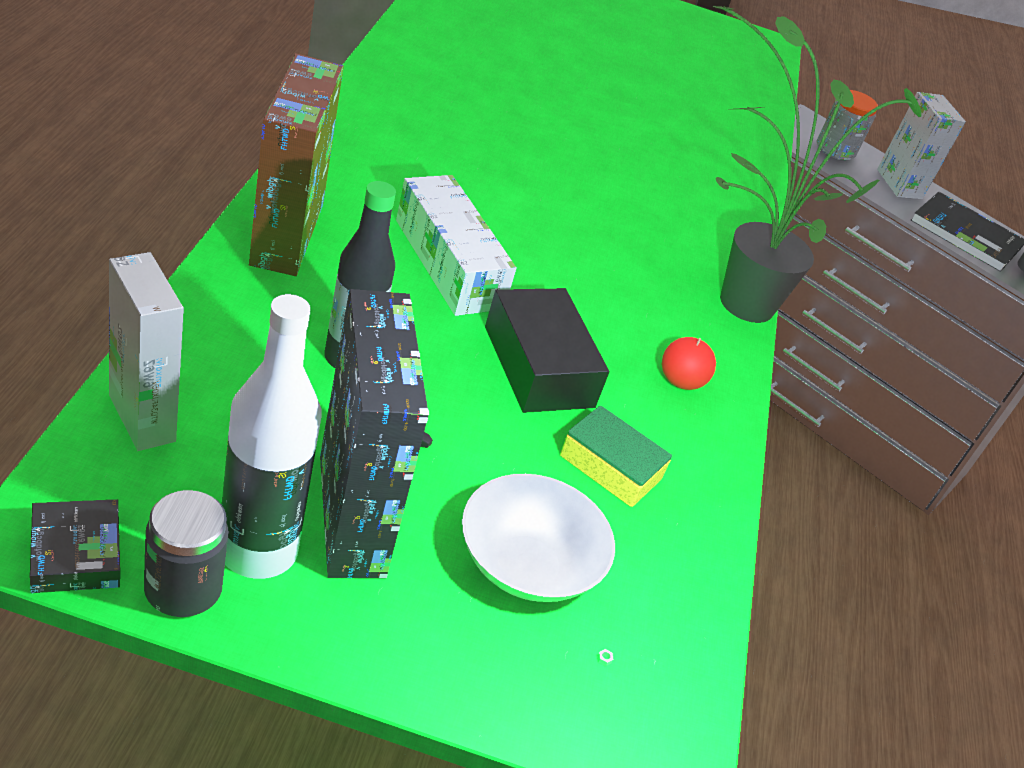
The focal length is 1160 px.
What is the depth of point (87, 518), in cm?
105.8
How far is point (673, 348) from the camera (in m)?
1.405
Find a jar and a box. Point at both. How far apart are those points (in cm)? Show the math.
Jar: at (185, 553), depth ≈ 97.4 cm
Box: at (74, 546), depth ≈ 103.3 cm
Gap in the image plane ≈ 11.5 cm
Depth gap = 103.3 - 97.4 = 5.9 cm
Total distance = sqrt(gap in the image plane^2 + depth gap^2) = sqrt(11.5^2 + 5.9^2) = 12.9 cm
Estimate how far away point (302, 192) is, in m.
1.336
